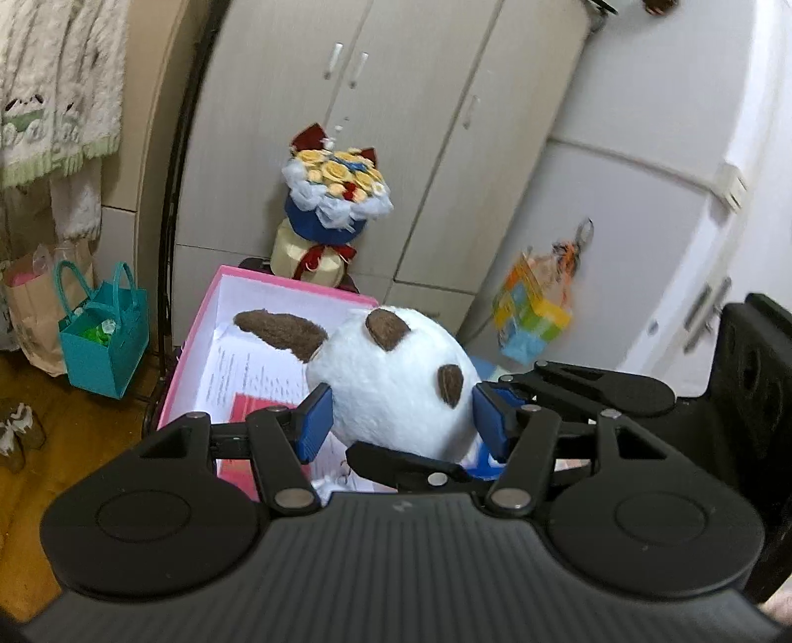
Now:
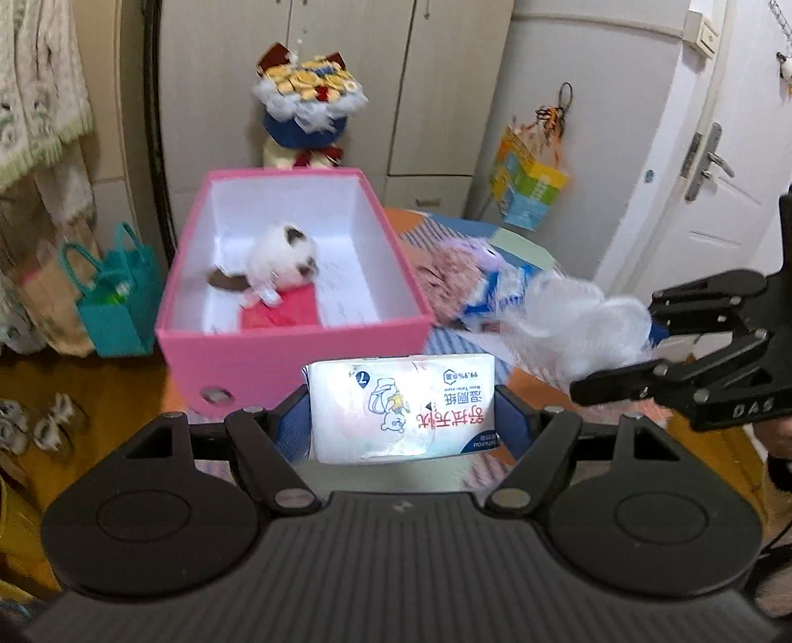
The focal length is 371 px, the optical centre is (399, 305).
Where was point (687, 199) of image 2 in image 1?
[685, 351]
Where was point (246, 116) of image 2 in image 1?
[268, 189]
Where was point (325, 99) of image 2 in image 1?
[351, 198]
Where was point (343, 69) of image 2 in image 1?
[374, 168]
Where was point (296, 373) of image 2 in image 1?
hidden
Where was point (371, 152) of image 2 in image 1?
[383, 254]
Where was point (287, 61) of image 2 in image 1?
[322, 146]
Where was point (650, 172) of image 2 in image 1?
[655, 324]
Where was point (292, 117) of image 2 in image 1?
[314, 209]
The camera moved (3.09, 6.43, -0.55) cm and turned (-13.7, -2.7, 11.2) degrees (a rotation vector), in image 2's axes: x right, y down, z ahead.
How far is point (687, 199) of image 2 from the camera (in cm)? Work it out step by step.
In image 1: (685, 351)
Lens distortion: too large to triangulate
Depth ≈ 68.5 cm
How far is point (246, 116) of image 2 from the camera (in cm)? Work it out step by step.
In image 1: (268, 189)
Lens distortion: too large to triangulate
Depth ≈ 86.6 cm
